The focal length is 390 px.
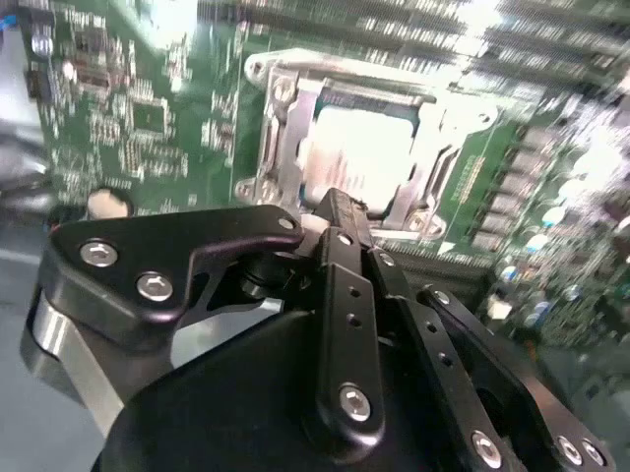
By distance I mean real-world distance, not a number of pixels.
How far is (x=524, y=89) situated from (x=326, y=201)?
9.0 centimetres

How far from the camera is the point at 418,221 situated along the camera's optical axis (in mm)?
184

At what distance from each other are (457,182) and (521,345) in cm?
11.6

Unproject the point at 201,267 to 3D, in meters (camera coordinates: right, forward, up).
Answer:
(-0.025, 0.087, -0.008)

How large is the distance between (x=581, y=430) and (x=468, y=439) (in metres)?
0.040

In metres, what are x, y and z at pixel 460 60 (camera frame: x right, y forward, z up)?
(0.056, 0.148, 0.066)

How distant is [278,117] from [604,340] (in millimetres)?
216

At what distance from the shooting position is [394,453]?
65mm

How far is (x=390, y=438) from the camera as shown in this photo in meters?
0.068

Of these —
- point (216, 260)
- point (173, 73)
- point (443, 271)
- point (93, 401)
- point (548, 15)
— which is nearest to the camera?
point (93, 401)

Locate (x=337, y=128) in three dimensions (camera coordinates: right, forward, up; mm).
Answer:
(10, 160, 43)

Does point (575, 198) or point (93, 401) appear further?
point (575, 198)

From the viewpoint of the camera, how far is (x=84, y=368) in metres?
0.066

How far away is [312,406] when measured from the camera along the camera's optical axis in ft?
0.201

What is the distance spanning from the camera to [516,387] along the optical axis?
9.2 centimetres

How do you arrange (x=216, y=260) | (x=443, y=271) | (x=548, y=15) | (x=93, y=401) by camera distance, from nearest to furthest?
1. (x=93, y=401)
2. (x=216, y=260)
3. (x=548, y=15)
4. (x=443, y=271)

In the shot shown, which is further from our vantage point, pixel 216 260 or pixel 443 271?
pixel 443 271

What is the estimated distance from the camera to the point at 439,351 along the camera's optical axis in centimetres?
8.6

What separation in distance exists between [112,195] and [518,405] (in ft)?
0.609

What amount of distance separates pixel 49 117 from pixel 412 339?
0.604 ft

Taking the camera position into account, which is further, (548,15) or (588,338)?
(588,338)

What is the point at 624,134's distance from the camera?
0.523 feet

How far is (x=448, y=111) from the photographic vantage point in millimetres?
156
